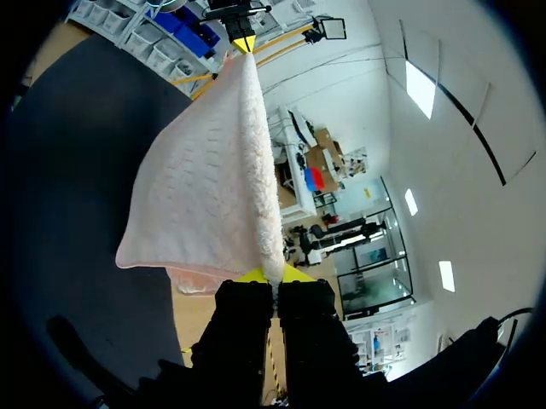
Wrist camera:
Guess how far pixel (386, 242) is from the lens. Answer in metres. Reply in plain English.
Depth: 4.04 metres.
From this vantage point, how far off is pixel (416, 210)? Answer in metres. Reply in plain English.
Maybe 2.96 metres.
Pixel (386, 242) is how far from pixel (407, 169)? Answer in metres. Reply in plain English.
Roughly 2.05 metres.
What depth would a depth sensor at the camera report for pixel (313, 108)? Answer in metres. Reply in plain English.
The depth is 2.49 metres.
